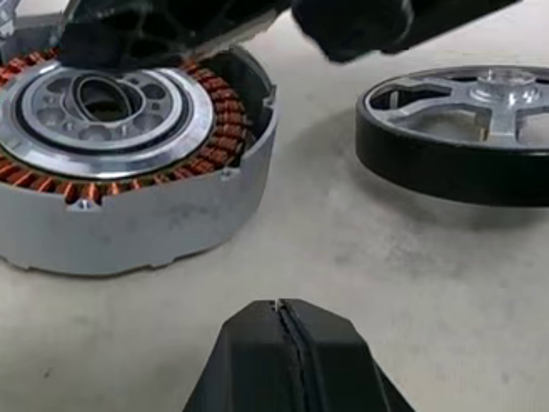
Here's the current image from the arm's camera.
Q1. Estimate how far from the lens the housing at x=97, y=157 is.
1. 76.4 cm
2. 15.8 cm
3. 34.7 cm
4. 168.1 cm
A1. 2

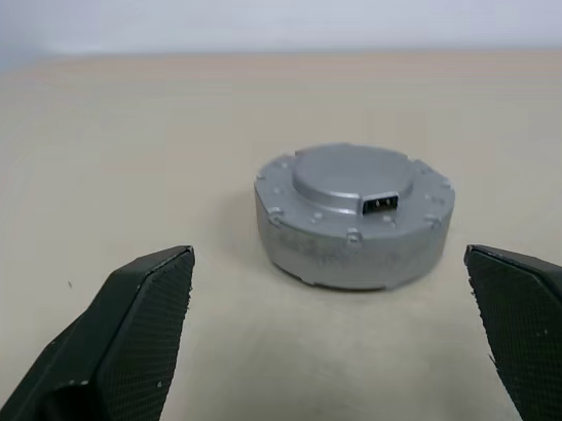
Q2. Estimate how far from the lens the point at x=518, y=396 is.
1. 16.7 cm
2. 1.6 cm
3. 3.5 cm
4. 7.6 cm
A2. 4

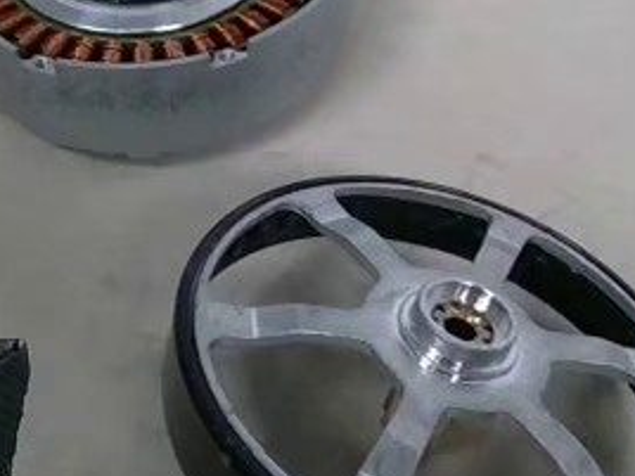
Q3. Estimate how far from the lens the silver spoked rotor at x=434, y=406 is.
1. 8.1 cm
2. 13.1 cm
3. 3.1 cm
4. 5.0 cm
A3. 2

